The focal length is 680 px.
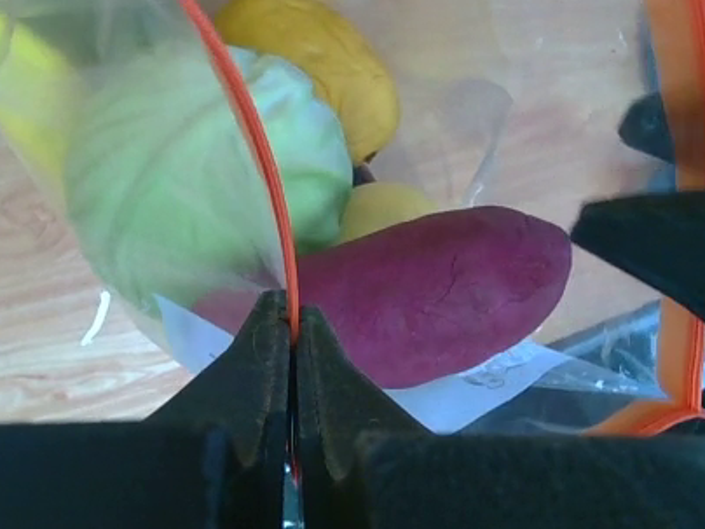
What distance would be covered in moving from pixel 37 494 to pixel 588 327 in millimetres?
538

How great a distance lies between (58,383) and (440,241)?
0.225 m

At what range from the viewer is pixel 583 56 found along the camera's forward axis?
0.476 meters

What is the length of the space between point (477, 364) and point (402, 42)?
9.88 inches

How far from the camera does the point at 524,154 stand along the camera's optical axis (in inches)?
18.34

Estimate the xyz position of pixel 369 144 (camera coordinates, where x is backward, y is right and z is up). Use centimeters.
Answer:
(-27.9, 0.6, 4.9)

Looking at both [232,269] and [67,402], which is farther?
[67,402]

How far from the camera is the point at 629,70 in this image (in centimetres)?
50.2

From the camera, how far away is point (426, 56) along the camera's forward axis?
0.409 meters

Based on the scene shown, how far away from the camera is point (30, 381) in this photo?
32.1 centimetres

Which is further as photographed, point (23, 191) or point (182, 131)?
point (23, 191)

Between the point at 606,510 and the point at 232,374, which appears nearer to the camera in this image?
the point at 606,510

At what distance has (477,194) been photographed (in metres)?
0.452

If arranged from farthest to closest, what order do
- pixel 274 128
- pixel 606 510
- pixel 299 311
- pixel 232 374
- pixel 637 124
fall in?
pixel 274 128 → pixel 637 124 → pixel 299 311 → pixel 232 374 → pixel 606 510

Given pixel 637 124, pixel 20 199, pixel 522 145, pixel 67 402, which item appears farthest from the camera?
pixel 522 145

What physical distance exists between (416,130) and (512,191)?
0.092 metres

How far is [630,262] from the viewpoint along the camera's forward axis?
0.156m

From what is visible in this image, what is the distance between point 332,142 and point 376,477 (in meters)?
0.187

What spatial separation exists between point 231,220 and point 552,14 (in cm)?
34.4

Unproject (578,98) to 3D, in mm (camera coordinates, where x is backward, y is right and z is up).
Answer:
(-481, 156, 115)

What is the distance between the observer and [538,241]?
0.199 m

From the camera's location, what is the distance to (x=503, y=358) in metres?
0.217

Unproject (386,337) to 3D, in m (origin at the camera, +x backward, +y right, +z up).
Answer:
(-0.187, 0.009, -0.020)
